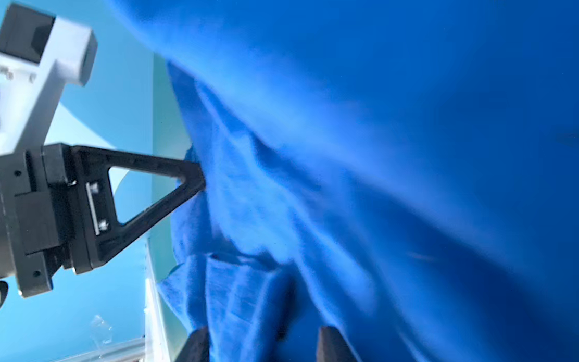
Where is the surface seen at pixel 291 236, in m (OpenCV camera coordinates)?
(0.000, 0.017, 0.124)

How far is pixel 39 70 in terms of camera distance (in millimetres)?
173

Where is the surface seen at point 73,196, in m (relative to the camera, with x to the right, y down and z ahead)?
(-0.113, 0.007, 0.173)

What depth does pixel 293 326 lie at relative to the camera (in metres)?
0.12

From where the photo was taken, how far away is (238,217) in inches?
6.39

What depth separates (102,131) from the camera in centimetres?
47.6

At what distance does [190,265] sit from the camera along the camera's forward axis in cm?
19.3

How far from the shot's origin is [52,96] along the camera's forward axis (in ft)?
0.60

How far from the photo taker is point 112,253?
18.3cm

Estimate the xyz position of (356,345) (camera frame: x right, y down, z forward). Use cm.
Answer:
(1.7, 4.0, 9.7)

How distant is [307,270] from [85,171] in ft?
0.44

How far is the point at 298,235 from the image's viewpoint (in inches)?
4.68

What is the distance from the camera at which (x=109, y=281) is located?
65.5cm

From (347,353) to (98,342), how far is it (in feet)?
2.75

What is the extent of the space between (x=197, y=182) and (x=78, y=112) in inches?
13.70
